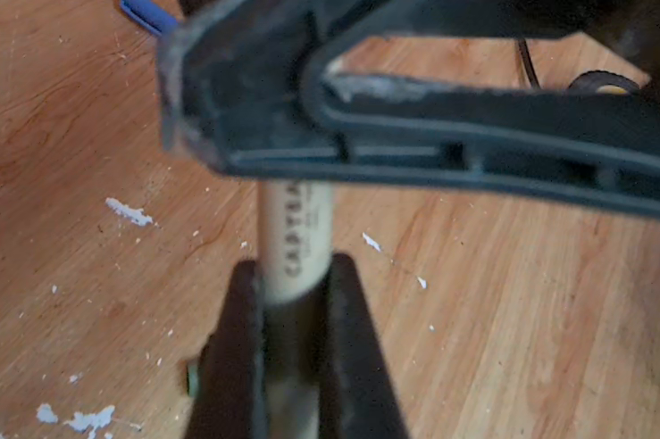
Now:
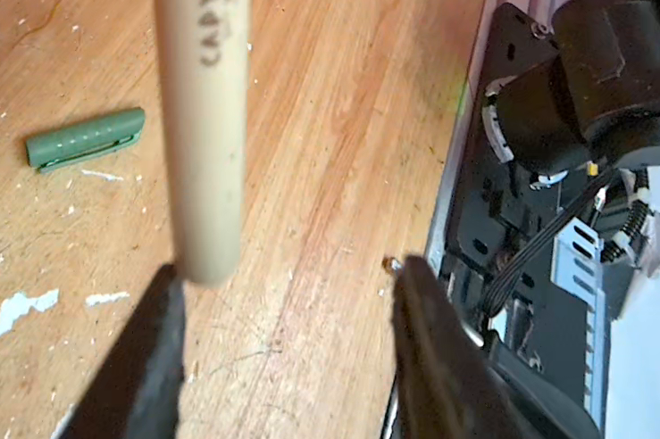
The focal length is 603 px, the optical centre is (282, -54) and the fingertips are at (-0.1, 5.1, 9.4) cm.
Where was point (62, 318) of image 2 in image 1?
out of view
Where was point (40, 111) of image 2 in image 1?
[204, 333]
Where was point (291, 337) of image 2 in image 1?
out of view
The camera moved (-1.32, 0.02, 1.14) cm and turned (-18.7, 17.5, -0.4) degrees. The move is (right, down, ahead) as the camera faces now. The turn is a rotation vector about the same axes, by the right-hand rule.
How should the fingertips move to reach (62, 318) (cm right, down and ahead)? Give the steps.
In image 1: out of view, so can't triangulate
Depth by eye ≈ 26.4 cm
Right of the camera ≈ -9.7 cm
Down from the camera ≈ 15.3 cm
Offset = (right, down, depth) − fingertips = (-9.7, 15.3, 26.4) − (-0.1, 5.1, 9.4) = (-9.6, 10.2, 17.0) cm
Between the fingers? no
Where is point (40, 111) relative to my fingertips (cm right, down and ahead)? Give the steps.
In image 1: (204, 333)
Lens distortion: small, but non-square pixels can throw off triangulation
Depth by eye ≈ 30.3 cm
Right of the camera ≈ -12.2 cm
Down from the camera ≈ 7.8 cm
Offset = (right, down, depth) − fingertips = (-12.2, 7.8, 30.3) − (-0.1, 5.1, 9.4) = (-12.1, 2.7, 20.9) cm
Between the fingers? no
